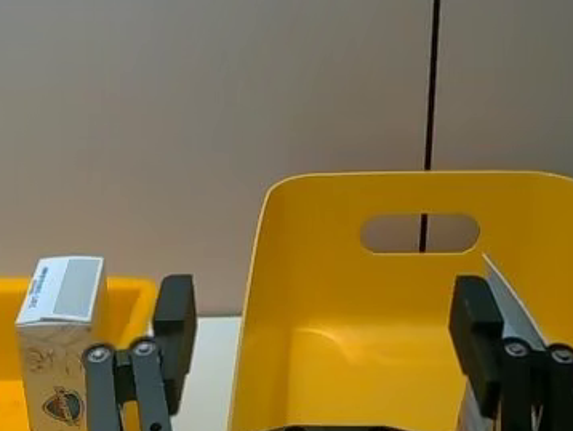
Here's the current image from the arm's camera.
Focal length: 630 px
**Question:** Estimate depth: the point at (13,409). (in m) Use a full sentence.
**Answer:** In this image, the depth of the point at (13,409) is roughly 0.39 meters.

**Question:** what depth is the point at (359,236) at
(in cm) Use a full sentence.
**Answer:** The point at (359,236) lies at roughly 43 centimeters from the camera.

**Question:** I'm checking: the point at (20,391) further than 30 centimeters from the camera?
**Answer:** Yes.

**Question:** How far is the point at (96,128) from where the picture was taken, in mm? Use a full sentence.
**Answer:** The z-distance from the camera to the point at (96,128) is 415 millimeters.

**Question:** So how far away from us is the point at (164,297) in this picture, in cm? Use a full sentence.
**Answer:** The point at (164,297) lies at roughly 16 centimeters from the camera.

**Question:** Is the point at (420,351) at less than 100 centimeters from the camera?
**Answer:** Yes.

